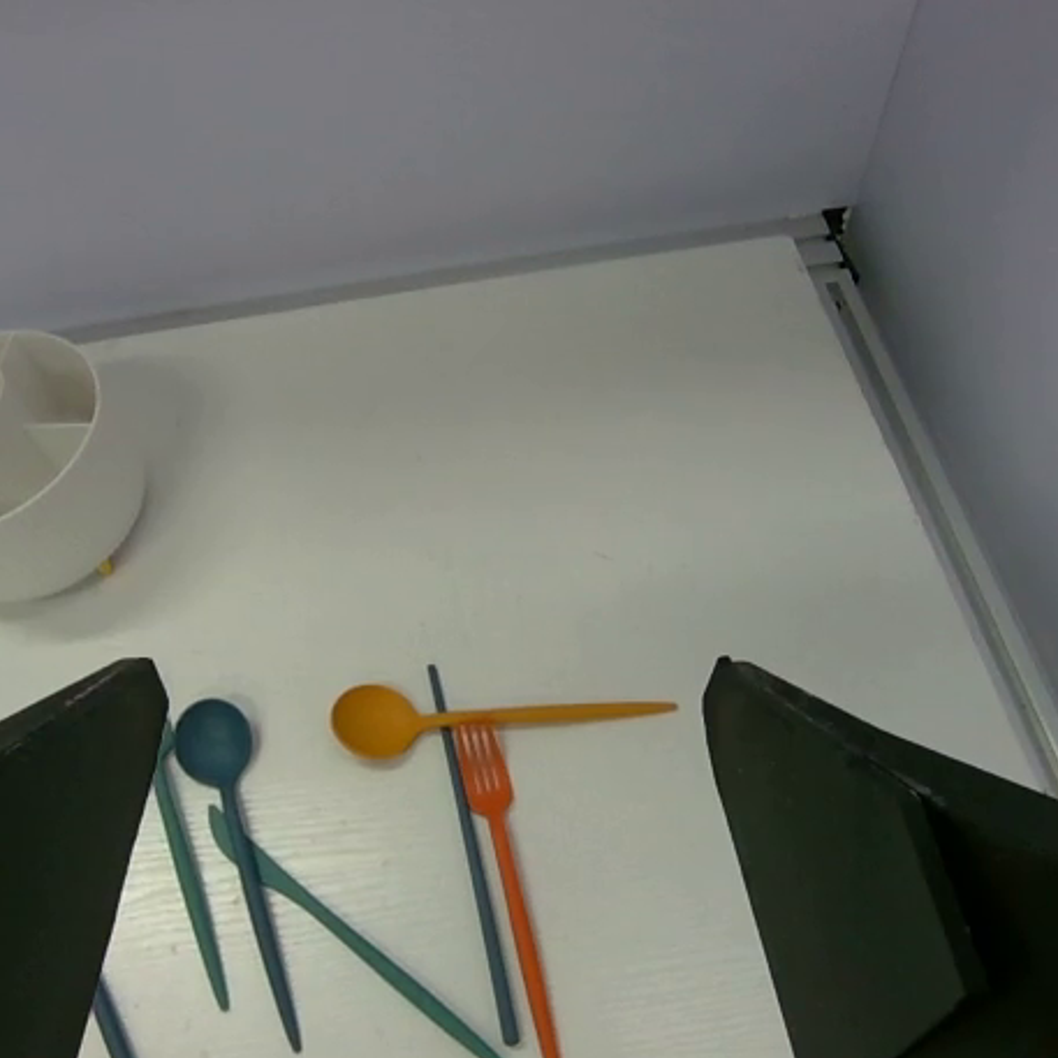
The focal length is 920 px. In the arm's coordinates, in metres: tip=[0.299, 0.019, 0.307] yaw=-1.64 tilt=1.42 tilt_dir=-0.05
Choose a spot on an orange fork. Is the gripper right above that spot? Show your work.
Orange fork: at (485, 765)
Spot straight below the gripper: (516, 960)
Gap right in the image ≈ -0.011 m
Gap up in the image ≈ 0.091 m
Image right, in the arm's axes = (cos(yaw), sin(yaw)) = (cos(-1.64), sin(-1.64)) = (-0.069, -0.998)
Image up, in the arm's axes = (-sin(yaw), cos(yaw)) = (0.998, -0.069)
Move = gap right × image right + gap up × image up = -0.011 × (-0.069, -0.998) + 0.091 × (0.998, -0.069) = (0.092, 0.005) m
New position = tip + move = (0.299, 0.019) + (0.092, 0.005) = (0.391, 0.024) m
Length of the move = √(0.092² + 0.005²) = 0.092 m
Lined up (within 0.02 m)? 0.092 ≥ 0.02, so no
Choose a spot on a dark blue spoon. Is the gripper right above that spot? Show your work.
Dark blue spoon: at (211, 739)
Spot straight below the gripper: (516, 960)
Gap right in the image ≈ -0.152 m
Gap up in the image ≈ 0.107 m
Image right, in the arm's axes = (cos(yaw), sin(yaw)) = (cos(-1.64), sin(-1.64)) = (-0.069, -0.998)
Image up, in the arm's axes = (-sin(yaw), cos(yaw)) = (0.998, -0.069)
Move = gap right × image right + gap up × image up = -0.152 × (-0.069, -0.998) + 0.107 × (0.998, -0.069) = (0.117, 0.144) m
New position = tip + move = (0.299, 0.019) + (0.117, 0.144) = (0.416, 0.163) m
Length of the move = √(0.117² + 0.144²) = 0.186 m
Lined up (within 0.02 m)? 0.186 ≥ 0.02, so no
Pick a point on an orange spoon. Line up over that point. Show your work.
Orange spoon: at (376, 723)
Spot straight below the gripper: (516, 960)
Gap right in the image ≈ -0.066 m
Gap up in the image ≈ 0.114 m
Image right, in the arm's axes = (cos(yaw), sin(yaw)) = (cos(-1.64), sin(-1.64)) = (-0.069, -0.998)
Image up, in the arm's axes = (-sin(yaw), cos(yaw)) = (0.998, -0.069)
Move = gap right × image right + gap up × image up = -0.066 × (-0.069, -0.998) + 0.114 × (0.998, -0.069) = (0.118, 0.058) m
New position = tip + move = (0.299, 0.019) + (0.118, 0.058) = (0.417, 0.077) m
Length of the move = √(0.118² + 0.058²) = 0.131 m
Lined up to begin with (within 0.02 m)? 0.131 ≥ 0.02, so no
